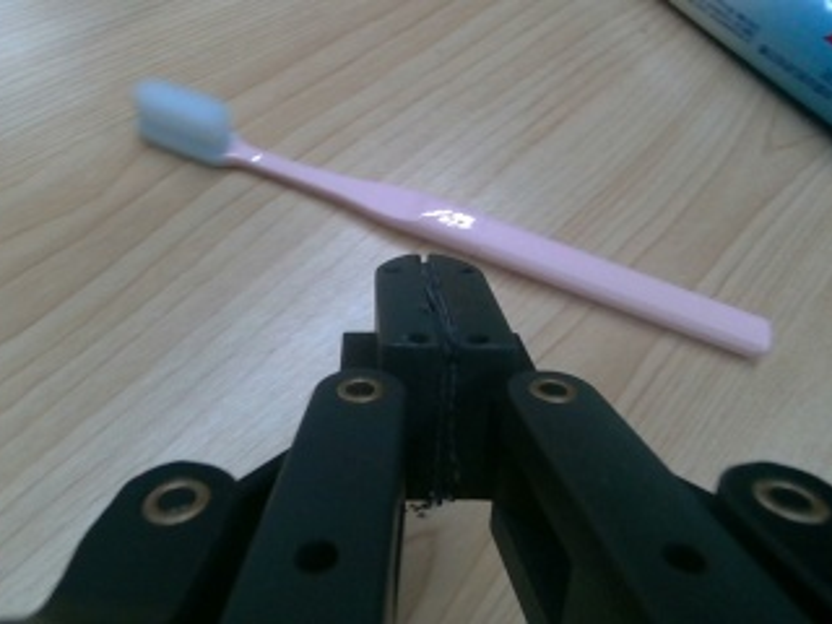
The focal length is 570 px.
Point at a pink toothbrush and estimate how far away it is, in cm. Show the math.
Position in the image: (448, 227)
Edge pixels: (135, 103), (764, 351)
Size in the image = √((764 - 135)² + (351 - 103)²) = 676 px
Real size ≈ 18.9 cm
Depth = focal length × real size / size in the image = 570 × 18.9 / 676 = 15.9 cm
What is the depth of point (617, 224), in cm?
17.6
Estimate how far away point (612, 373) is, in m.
0.152
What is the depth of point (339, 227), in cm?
16.0
